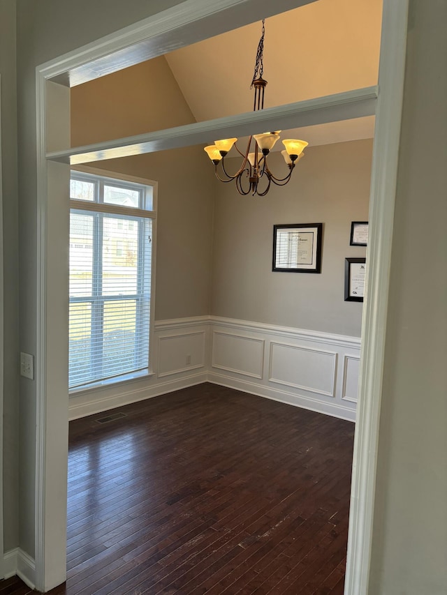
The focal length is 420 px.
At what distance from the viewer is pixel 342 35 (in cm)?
355

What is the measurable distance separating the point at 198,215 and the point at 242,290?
1105 millimetres

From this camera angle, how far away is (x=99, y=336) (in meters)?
4.33

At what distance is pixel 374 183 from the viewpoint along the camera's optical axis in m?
1.03

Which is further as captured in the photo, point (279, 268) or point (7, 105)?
point (279, 268)

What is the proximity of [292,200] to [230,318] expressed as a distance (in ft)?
5.50

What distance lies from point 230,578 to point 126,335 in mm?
2880

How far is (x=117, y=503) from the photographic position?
282cm

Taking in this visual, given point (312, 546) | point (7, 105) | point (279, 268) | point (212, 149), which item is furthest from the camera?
point (279, 268)

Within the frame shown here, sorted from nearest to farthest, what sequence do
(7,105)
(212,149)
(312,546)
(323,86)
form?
(7,105) < (312,546) < (212,149) < (323,86)

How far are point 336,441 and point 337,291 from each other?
1.54 meters

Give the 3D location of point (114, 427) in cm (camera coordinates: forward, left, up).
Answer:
(404, 104, -124)

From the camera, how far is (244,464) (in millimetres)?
3406

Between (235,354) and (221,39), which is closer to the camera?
(221,39)

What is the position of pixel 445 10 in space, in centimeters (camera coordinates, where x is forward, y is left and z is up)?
(94, -49, 64)

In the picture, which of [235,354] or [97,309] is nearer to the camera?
[97,309]

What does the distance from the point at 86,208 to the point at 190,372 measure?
2.48m

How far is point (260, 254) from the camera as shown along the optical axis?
16.9ft

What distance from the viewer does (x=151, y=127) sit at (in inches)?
181

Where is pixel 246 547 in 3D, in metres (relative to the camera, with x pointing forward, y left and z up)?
(2.41, -0.13, -1.43)

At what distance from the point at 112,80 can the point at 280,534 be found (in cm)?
417

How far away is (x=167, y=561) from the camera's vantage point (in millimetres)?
2277

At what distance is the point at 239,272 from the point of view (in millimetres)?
5352
